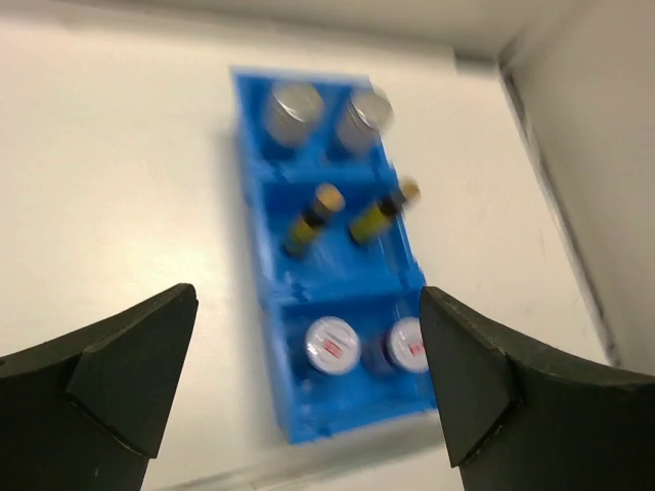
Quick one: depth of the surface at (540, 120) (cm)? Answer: 91.1
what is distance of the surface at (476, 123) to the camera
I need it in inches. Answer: 32.2
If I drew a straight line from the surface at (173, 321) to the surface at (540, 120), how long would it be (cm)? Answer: 101.0
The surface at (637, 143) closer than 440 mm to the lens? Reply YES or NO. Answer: NO
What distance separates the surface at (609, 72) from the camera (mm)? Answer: 765
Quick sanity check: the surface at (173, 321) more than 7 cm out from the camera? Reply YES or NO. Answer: YES
